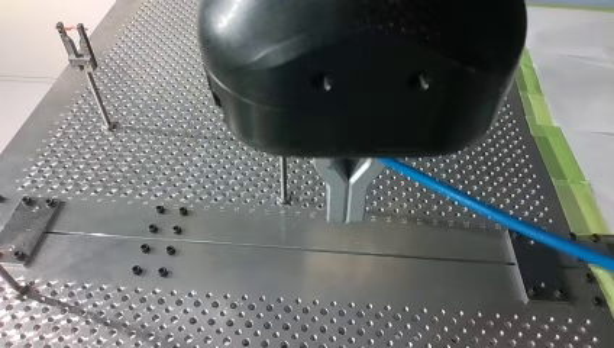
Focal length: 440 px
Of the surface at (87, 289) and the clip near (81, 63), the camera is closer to the surface at (87, 289).
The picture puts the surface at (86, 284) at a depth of 50 centimetres.
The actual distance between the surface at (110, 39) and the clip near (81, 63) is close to 29 centimetres.
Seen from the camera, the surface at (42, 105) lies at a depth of 71 centimetres.
